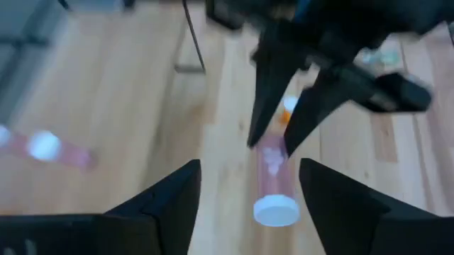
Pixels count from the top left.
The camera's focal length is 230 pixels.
> Scanning the photo from the right edge inward, does the round white cap at (45,144) show up earlier than the pink bottle at (277,207)?
A) yes
B) no
B) no
> With the camera held level facing north, which way from centre lies the round white cap at (45,144), west or east?
A) west
B) east
A) west
> Someone ordered these by distance from the lens, farthest first: the round white cap at (45,144), then the pink bottle at (277,207). Is that wrong or correct?
A) wrong
B) correct
B) correct
> With y pointing up, when moving the mouse from the round white cap at (45,144) to the pink bottle at (277,207), is the vertical offset negative or positive?
A) negative
B) positive
A) negative
> If the true camera distance of the round white cap at (45,144) were mistakenly recorded as the distance of the pink bottle at (277,207), would the recorded value for the pink bottle at (277,207) be too high or too low?
A) too low
B) too high
B) too high
